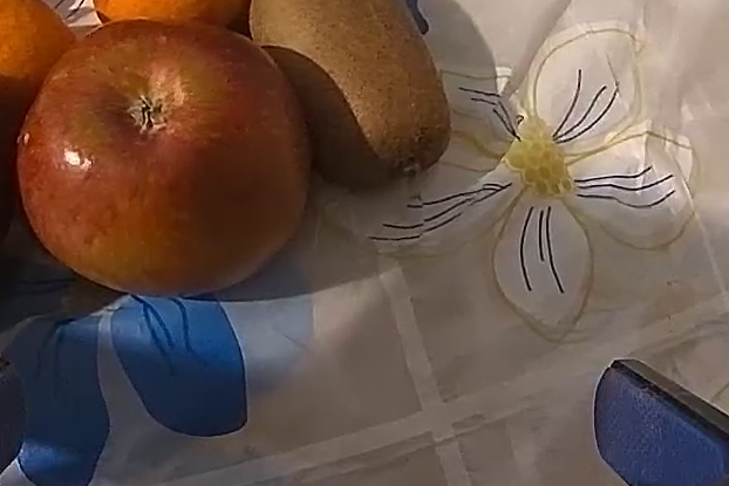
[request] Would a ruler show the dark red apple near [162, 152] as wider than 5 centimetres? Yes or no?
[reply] Yes
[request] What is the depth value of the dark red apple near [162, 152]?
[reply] 17.6 centimetres
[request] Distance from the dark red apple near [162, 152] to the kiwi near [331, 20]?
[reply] 6.5 centimetres
